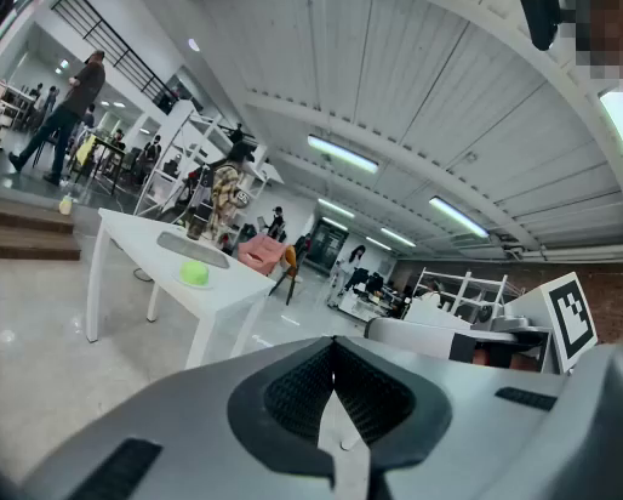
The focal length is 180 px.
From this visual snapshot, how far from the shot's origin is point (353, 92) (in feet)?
5.732

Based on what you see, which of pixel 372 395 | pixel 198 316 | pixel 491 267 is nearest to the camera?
pixel 372 395

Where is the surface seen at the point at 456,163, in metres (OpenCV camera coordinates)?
(1.914, -1.169, 1.866)

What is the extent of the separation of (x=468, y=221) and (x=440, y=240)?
6.814ft

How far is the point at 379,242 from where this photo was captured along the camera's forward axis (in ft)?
16.821

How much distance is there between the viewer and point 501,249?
8.060ft

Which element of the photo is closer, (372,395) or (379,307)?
(372,395)

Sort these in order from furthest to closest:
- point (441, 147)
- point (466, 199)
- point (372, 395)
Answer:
point (466, 199)
point (441, 147)
point (372, 395)

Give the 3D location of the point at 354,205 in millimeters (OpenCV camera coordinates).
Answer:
(1160, -1211, 4809)

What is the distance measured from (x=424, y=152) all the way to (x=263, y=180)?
3.117 metres

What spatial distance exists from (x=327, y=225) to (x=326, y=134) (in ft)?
8.779

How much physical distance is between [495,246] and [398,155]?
8.713ft

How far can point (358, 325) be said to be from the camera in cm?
350.5

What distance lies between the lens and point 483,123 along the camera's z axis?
3.714ft

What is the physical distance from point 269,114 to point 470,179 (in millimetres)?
3632

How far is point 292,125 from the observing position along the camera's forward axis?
3091mm

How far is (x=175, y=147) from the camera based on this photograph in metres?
2.058

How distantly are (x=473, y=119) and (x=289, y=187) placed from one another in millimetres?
4465

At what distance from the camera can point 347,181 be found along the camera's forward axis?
4246 millimetres

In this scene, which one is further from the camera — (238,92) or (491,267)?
(491,267)

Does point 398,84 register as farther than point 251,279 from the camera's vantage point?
Yes

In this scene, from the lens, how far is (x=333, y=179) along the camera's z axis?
4.294 metres

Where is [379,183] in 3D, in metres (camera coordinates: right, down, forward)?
(1.455, -1.430, 3.626)
